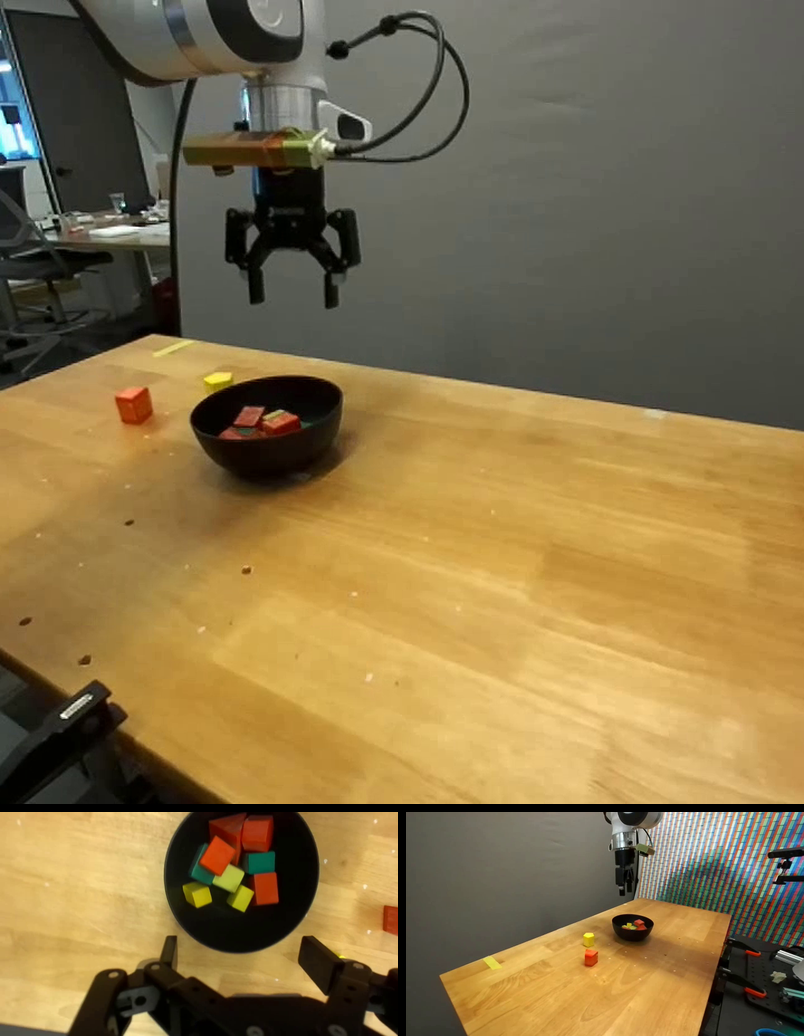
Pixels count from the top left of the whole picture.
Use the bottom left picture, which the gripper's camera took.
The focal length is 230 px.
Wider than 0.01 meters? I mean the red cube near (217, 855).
Yes.

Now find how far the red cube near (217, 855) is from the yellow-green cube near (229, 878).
0.036 meters

